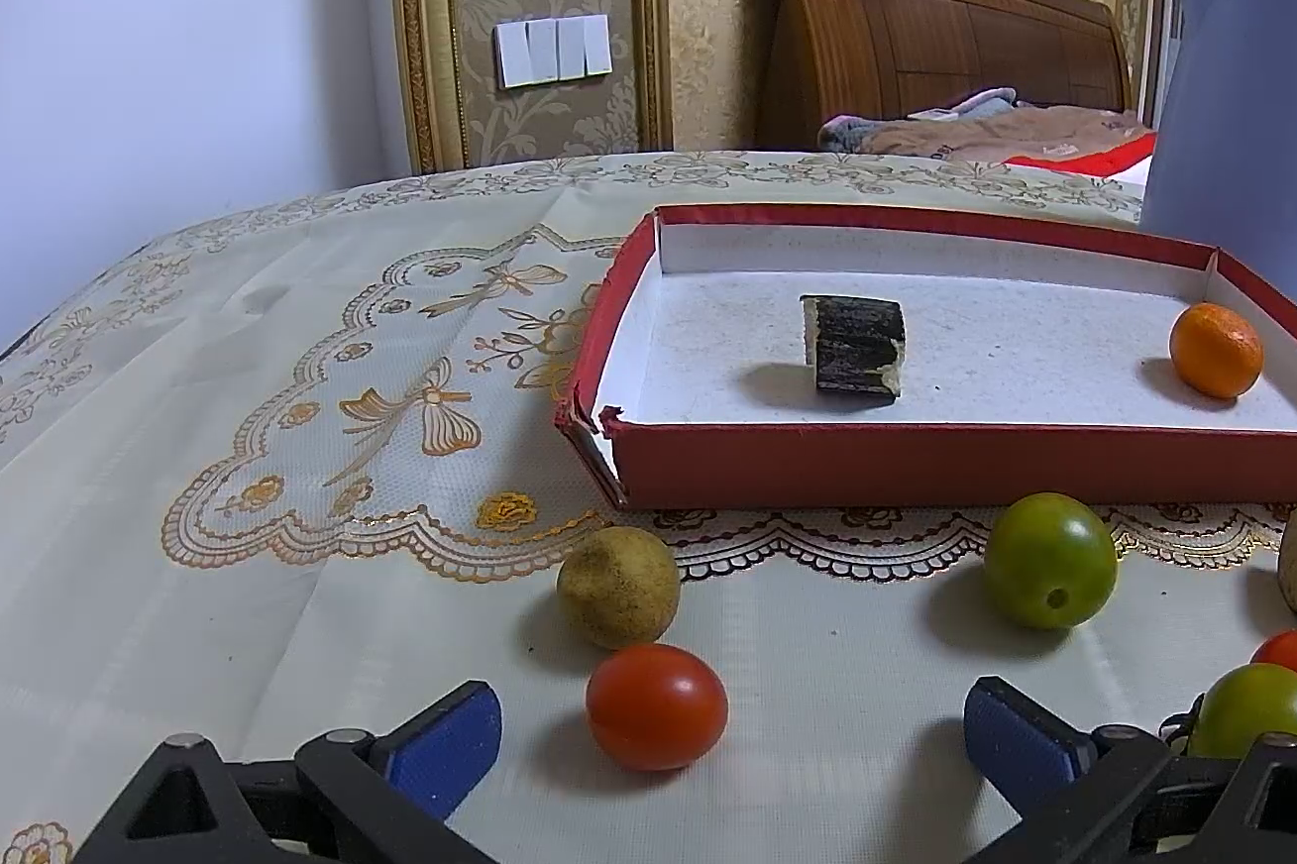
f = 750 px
Going straight from the blue kettle seen at column 1249, row 177 to the green fruit seen at column 1051, row 562 covers 0.39 m.
The segment joining the red tomato seen at column 655, row 704 and the yellowish fruit seen at column 617, row 589 has a length of 0.03 m.
The span of the yellowish fruit seen at column 617, row 589 from edge to edge is 0.03 m.
The width across the red tomato seen at column 655, row 704 works out to 0.03 m.
